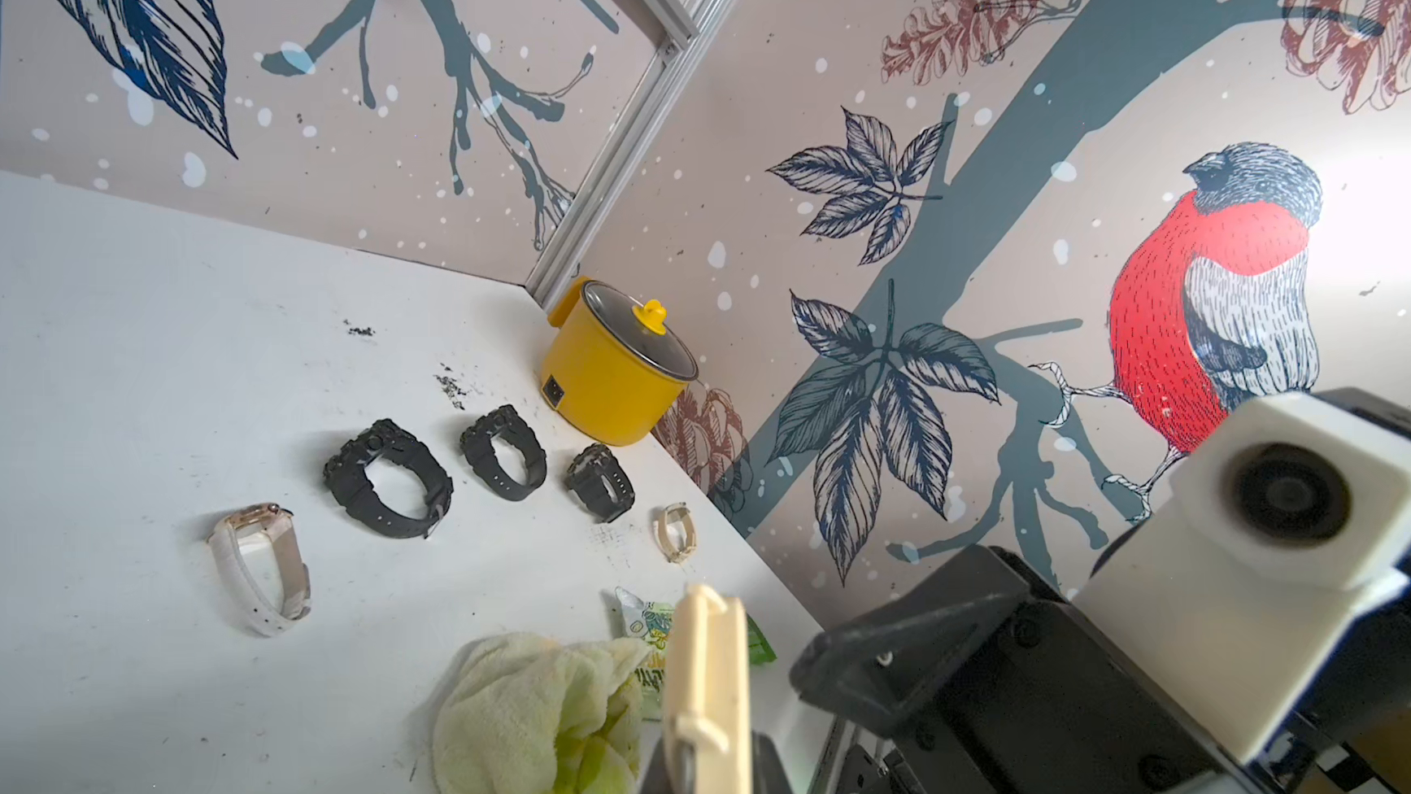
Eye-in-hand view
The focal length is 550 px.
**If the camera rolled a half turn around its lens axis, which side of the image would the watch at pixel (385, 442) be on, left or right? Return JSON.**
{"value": "right"}

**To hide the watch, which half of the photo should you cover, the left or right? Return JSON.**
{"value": "left"}

